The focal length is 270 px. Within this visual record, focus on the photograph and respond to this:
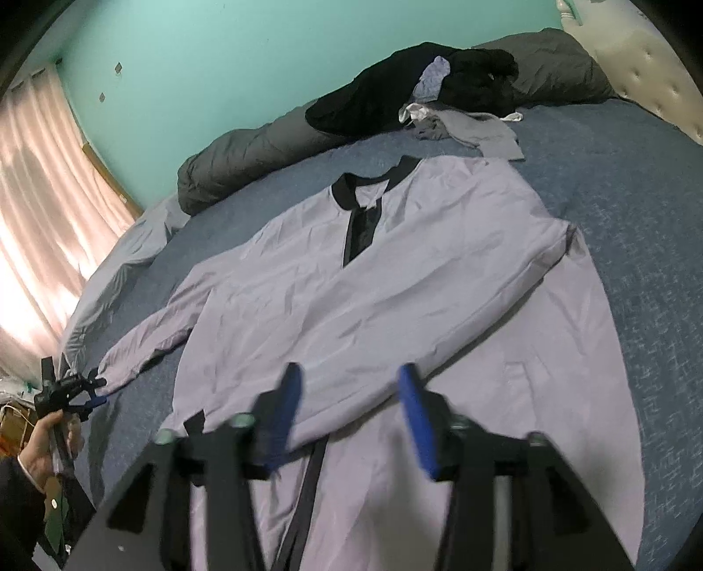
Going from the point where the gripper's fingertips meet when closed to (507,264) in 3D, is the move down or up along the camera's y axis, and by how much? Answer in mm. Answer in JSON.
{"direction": "up", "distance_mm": 70}

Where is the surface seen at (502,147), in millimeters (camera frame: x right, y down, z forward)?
(298, -303, 408)

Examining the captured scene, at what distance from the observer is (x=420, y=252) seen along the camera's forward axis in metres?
0.28

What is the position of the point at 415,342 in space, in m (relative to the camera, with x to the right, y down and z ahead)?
(0.050, 0.032, 0.207)

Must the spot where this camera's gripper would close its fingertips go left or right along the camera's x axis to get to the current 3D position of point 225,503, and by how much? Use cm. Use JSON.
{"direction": "left", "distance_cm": 3.0}

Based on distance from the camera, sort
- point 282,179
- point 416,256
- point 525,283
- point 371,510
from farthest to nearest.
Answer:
point 282,179 > point 416,256 > point 525,283 > point 371,510

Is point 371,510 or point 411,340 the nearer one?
point 371,510

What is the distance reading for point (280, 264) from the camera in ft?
1.28

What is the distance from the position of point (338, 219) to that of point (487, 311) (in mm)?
279

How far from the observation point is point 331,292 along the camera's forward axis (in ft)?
0.96

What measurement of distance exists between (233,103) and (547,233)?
4.428 feet

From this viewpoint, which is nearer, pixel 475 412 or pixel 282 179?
pixel 475 412

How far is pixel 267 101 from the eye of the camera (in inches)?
36.54

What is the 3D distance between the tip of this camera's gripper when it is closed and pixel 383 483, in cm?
9.8

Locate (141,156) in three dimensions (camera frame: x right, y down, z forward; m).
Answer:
(-1.305, -0.902, 1.120)

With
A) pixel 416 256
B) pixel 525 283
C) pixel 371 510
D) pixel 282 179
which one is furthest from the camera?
pixel 282 179

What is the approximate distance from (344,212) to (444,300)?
28.3cm

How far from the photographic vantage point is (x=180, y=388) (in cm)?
29.5

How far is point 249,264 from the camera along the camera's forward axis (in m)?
0.42

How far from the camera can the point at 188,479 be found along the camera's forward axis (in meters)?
0.06

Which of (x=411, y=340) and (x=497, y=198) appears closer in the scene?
(x=411, y=340)

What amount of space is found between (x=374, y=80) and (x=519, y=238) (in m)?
0.69

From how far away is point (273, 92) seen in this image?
89.2 centimetres

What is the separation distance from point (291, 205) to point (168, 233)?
2.595 feet

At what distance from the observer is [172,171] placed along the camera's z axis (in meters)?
1.22

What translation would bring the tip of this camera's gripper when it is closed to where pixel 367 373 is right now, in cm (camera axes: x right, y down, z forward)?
(1.2, 1.9, 7.4)

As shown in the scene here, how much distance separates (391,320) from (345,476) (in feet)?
0.44
